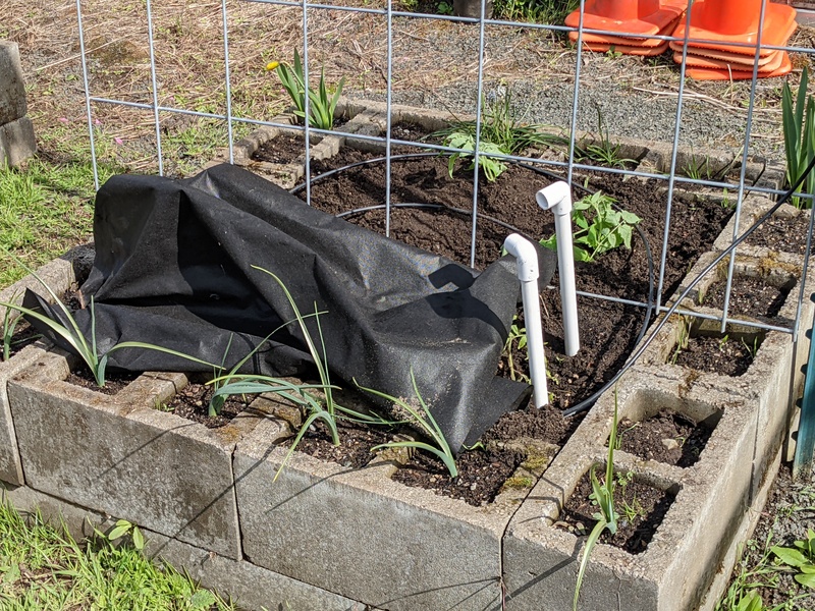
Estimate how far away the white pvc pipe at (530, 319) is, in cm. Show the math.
Endpoints: (514, 232), (548, 403)
Real span ≈ 39.9 cm
Span in pixels = √((548 − 514)² + (403 − 232)²) = 174 px
Focal length ≈ 1030 px
Depth = focal length × real span ÷ span in pixels = 1030 × 39.9 ÷ 174 = 236.2 cm
